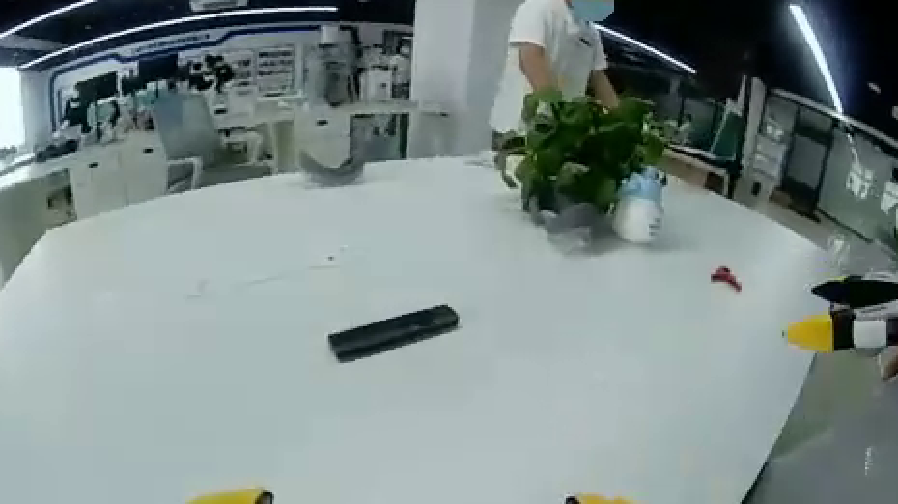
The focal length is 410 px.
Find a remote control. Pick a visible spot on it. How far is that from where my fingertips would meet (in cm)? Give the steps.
Where the fingertips would meet: pixel (414, 449), depth ≈ 12.4 cm
Remote control: pixel (394, 333), depth ≈ 45.1 cm
Forward = object depth − fingertip depth = 45.1 − 12.4 = 32.7 cm
Right of the fingertips ≈ -2.8 cm
Down from the fingertips ≈ -0.5 cm
Distance = √(forward² + right² + down²) = √(32.7² + (-2.8)² + (-0.5)²) = 32.8 cm
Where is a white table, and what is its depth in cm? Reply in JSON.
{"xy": [364, 454], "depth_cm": 31.7}
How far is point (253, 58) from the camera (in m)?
4.118
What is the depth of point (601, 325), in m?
0.489
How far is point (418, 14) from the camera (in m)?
2.709
